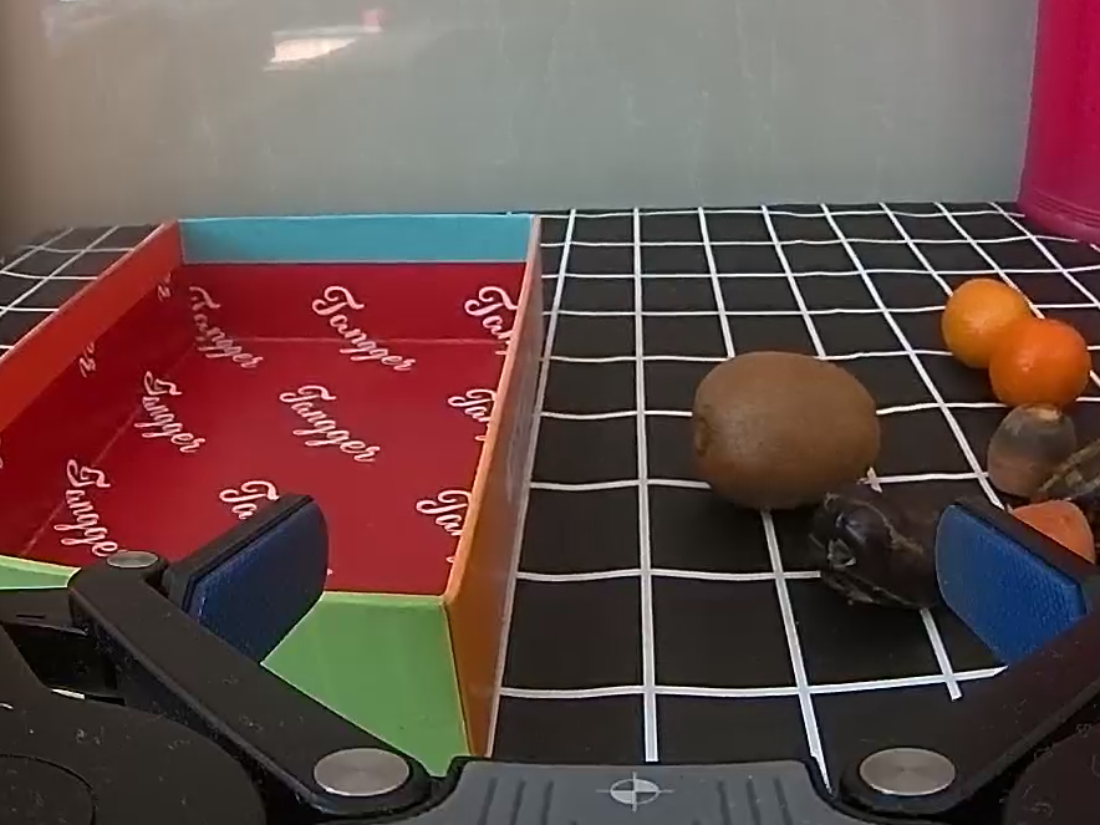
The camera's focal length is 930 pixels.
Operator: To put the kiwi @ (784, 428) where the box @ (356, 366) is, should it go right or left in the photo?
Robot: left
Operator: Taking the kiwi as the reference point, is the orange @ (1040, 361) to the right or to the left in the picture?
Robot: right
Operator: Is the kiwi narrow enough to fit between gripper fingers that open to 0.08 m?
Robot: yes
